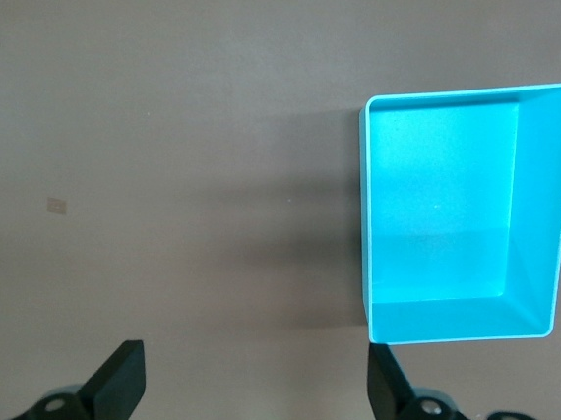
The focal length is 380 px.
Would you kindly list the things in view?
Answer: Blue bin, black gripper fingers, grey surface, small brownish mark
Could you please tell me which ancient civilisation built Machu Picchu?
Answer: The Inca
Please report the distance between the lens and the bin at (440, 212). (Unit: cm)
Answer: 55.9 cm
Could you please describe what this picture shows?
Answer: An empty bright blue bin sits on a plain grey surface, seen from above, with two black gripper fingers at the bottom edge.
Find the depth of the spot at (136, 213). (Unit: cm)
Answer: 57.6 cm
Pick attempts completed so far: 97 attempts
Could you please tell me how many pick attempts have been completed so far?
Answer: So far, 97 attempts have been completed.
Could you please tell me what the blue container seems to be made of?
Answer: It seems to be made of plastic.
